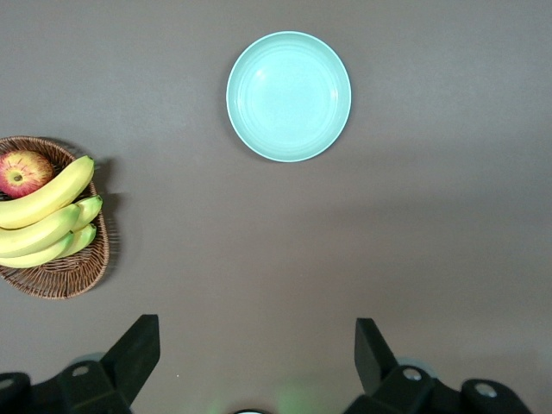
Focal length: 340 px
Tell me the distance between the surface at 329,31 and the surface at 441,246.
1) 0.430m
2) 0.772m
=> 1) 0.430m
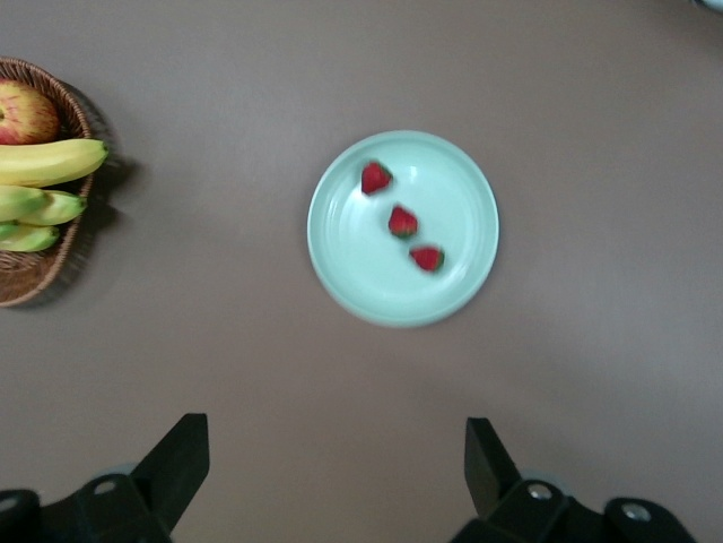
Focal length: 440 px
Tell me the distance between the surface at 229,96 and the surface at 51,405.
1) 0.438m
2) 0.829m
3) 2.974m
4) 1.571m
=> 1) 0.438m
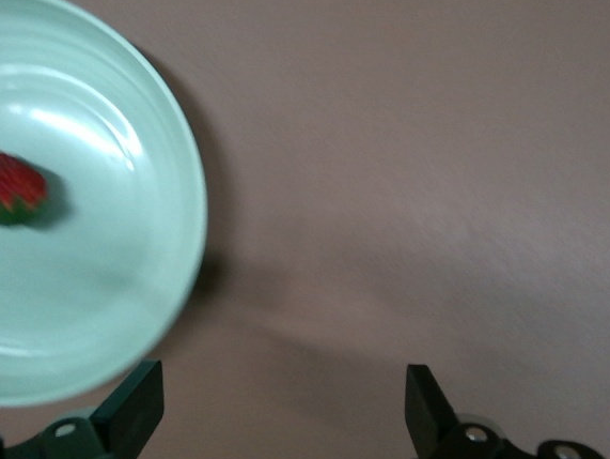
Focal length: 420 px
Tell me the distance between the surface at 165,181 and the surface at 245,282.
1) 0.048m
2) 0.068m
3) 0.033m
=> 2) 0.068m
